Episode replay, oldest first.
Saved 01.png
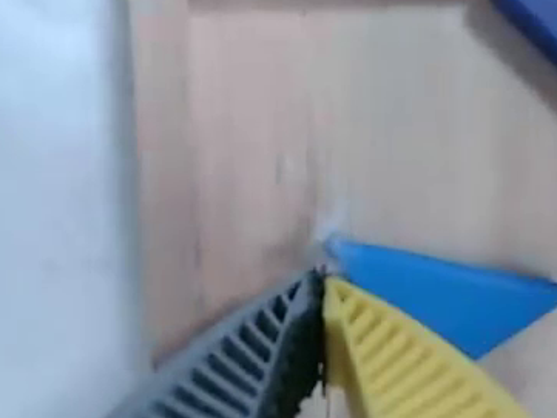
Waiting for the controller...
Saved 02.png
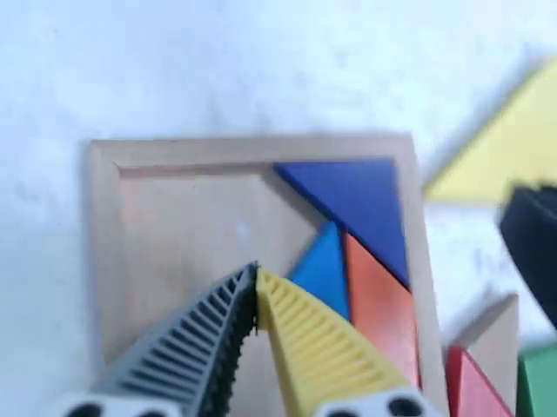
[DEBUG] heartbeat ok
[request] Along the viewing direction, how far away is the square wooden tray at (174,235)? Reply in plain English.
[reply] The square wooden tray at (174,235) sits about 13.0 cm away.
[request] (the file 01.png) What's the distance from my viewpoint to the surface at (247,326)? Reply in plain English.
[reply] Roughly 11.0 cm.
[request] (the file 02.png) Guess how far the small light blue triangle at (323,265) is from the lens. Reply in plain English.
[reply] Its depth is about 13.0 cm.
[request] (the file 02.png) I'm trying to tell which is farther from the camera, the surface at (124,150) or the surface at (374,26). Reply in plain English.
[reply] The surface at (374,26), by depth.
